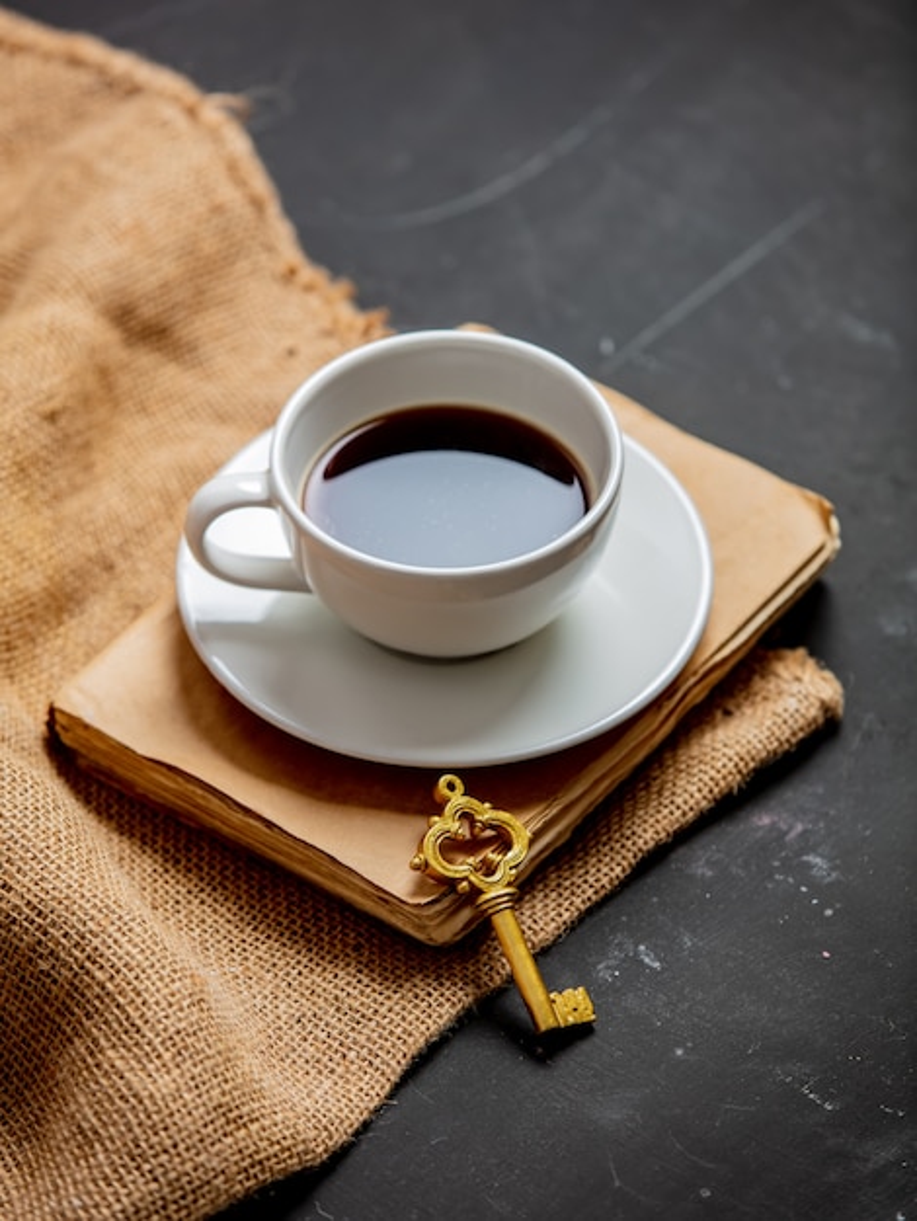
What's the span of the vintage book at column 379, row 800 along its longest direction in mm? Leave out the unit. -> 201
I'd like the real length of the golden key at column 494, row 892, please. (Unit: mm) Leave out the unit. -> 73
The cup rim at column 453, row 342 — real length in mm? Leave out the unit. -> 96
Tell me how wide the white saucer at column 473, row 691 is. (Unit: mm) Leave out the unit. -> 138
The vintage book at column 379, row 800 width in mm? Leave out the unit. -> 123
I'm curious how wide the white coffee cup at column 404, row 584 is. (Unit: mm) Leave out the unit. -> 88
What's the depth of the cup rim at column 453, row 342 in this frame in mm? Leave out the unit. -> 666
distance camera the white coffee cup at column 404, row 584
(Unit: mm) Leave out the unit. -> 615
